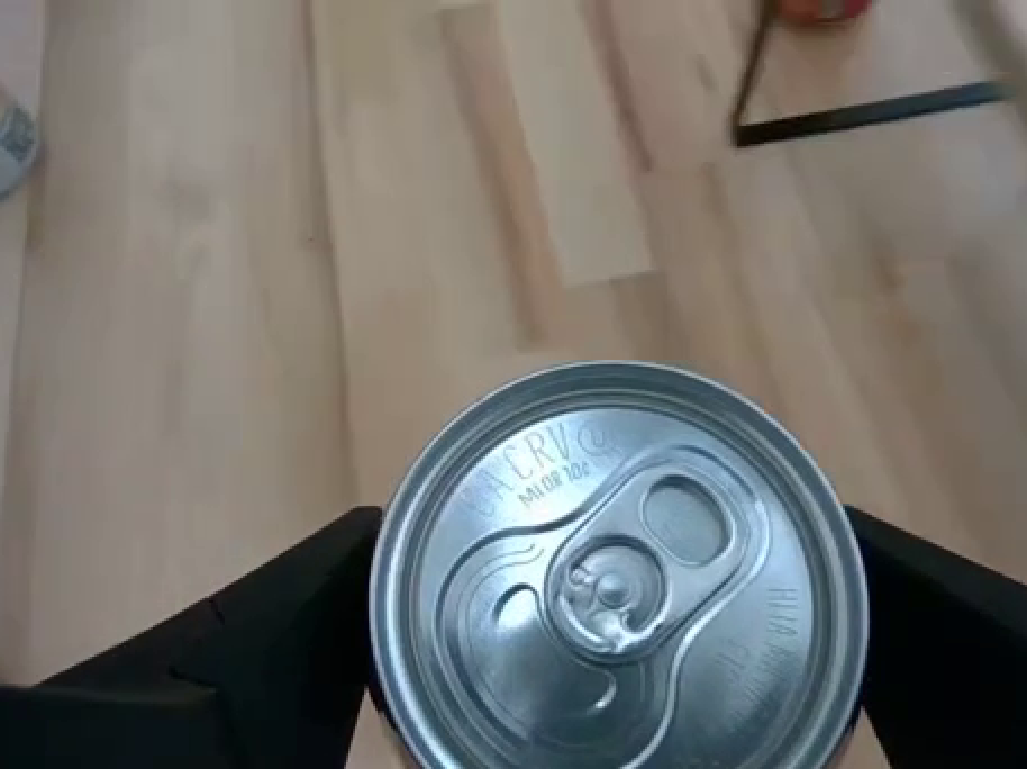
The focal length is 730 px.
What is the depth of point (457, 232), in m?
0.318
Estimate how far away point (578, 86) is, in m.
0.349
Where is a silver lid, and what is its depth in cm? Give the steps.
Location: (621, 603)
Edges: (374, 584), (864, 584)
Size in pixels = 864 - 374 = 490 px
Real size: about 5.4 cm
Depth = focal length * real size / size in pixels = 730 * 5.4 / 490 = 8.0 cm
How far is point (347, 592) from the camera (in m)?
0.085
